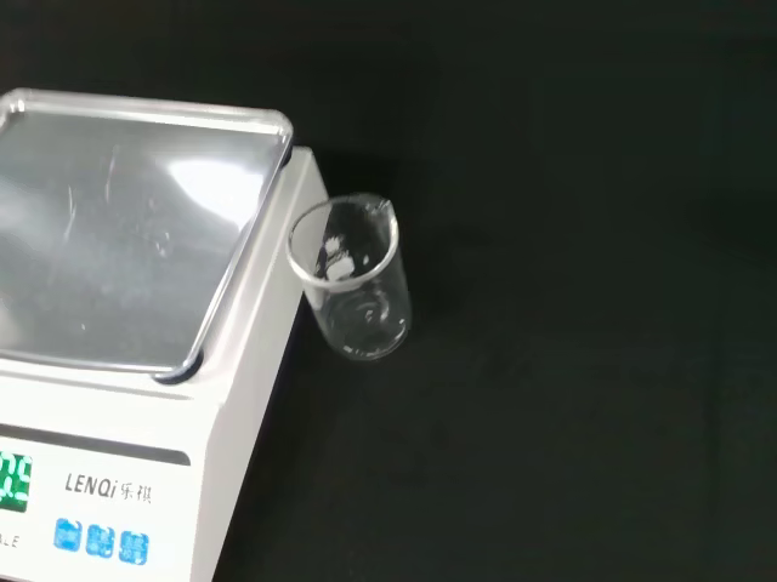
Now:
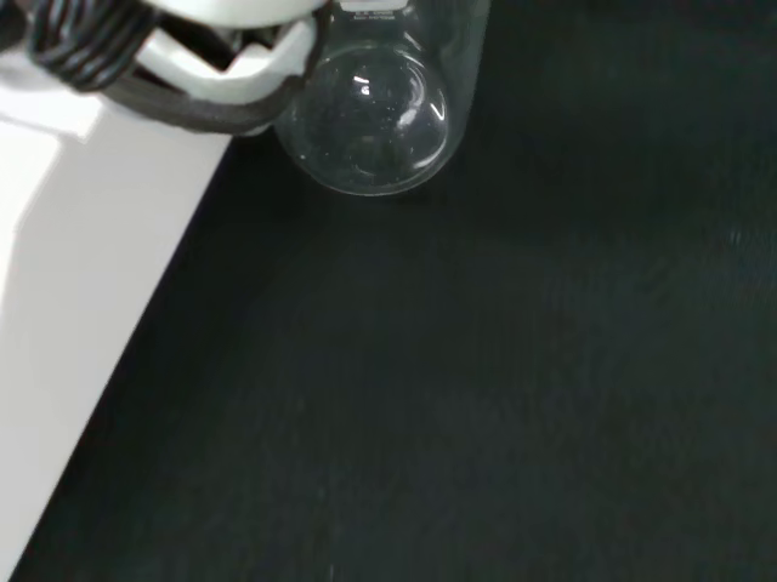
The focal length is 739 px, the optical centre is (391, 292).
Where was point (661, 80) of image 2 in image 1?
[490, 304]
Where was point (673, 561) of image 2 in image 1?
[503, 549]
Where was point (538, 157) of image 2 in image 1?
[431, 354]
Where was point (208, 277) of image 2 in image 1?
[274, 441]
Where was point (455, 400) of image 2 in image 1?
[399, 487]
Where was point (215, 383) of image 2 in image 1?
[284, 494]
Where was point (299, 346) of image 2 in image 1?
[322, 470]
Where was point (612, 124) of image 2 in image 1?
[467, 332]
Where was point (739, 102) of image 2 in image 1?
[530, 311]
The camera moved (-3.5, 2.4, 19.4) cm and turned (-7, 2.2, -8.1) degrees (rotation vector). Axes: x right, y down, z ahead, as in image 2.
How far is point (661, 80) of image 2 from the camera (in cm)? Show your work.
In image 1: (490, 304)
Lens distortion: small
Without the rotation = (490, 304) rotated by (7, -2.2, 8.1) degrees = (465, 226)
Shift in x = 465 − 661 = -196 px
Pixels from centre = 465 − 391 = 74 px
Depth = (focal length × move right − pixels from centre × move ahead) ÷ shift = (739 × (-3.5) − 74 × 19.4) ÷ (-196) = (-2586.5 − 1435.6) ÷ (-196) = -4022.1 ÷ (-196) = 20.5 cm
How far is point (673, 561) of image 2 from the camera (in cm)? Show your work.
In image 1: (503, 549)
Lens distortion: small
Without the rotation = (503, 549) rotated by (7, -2.2, 8.1) degrees = (441, 461)
Shift in x = 441 − 673 = -232 px
Pixels from centre = 441 − 391 = 50 px
Depth = (focal length × move right − pixels from centre × move ahead) ÷ shift = (739 × (-3.5) − 50 × 19.4) ÷ (-232) = (-2586.5 − 970) ÷ (-232) = -3556.5 ÷ (-232) = 15.3 cm
